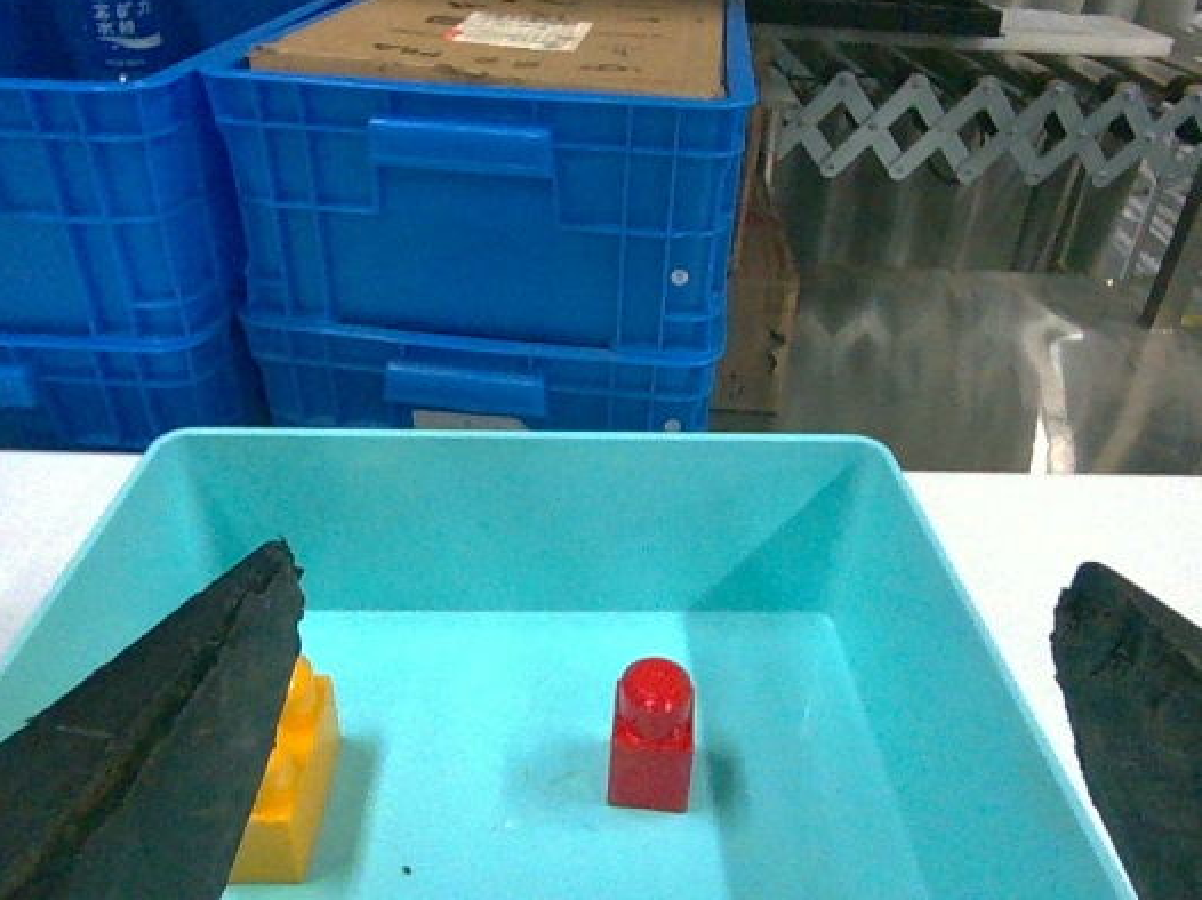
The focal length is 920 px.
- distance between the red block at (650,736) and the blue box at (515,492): 0.122 meters
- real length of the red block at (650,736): 0.059 meters
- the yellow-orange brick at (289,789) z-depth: 0.309 meters
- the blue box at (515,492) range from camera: 0.409 meters
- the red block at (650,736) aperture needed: 0.030 meters
